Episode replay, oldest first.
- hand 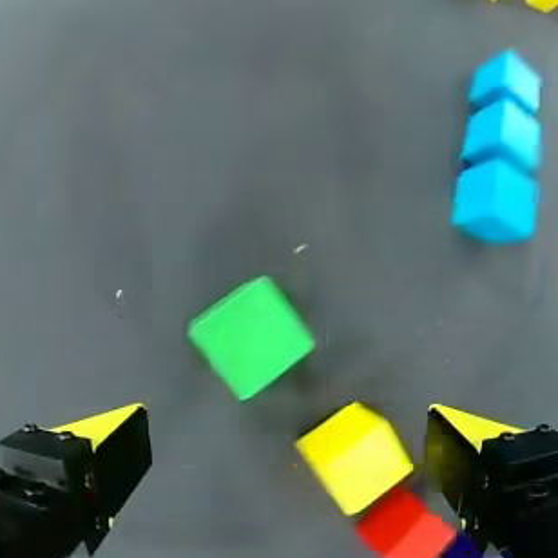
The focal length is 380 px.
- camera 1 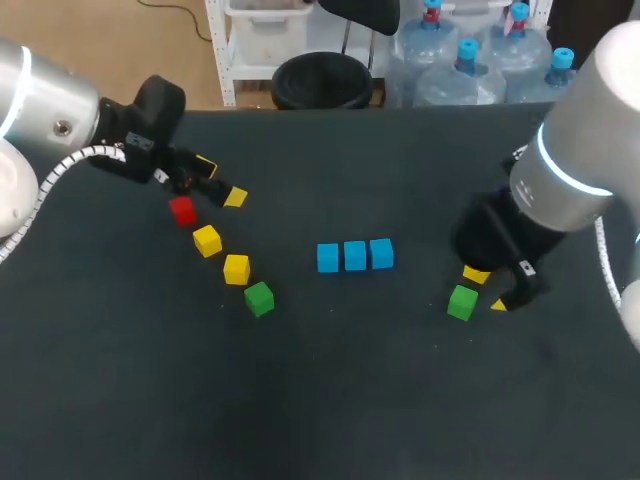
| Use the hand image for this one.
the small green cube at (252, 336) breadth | 0.03 metres |
